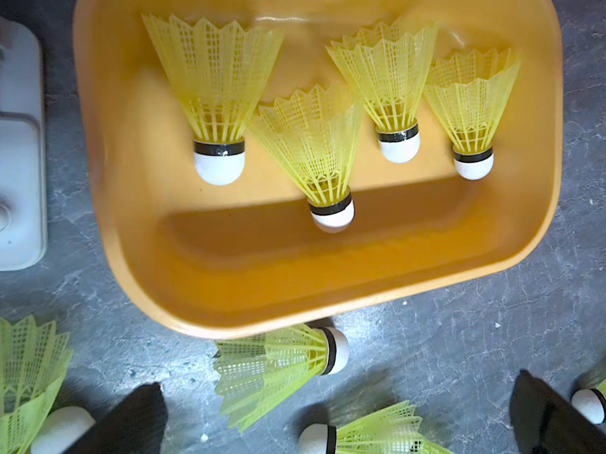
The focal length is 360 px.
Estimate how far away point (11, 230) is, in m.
0.171
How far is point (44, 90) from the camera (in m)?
0.180
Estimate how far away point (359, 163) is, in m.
0.242
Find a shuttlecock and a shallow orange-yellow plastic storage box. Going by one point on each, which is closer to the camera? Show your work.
Shuttlecock: at (270, 378), depth: about 18.0 cm
Shallow orange-yellow plastic storage box: at (223, 262), depth: about 21.5 cm
Compare the depths: 18.0 < 21.5
Answer: shuttlecock
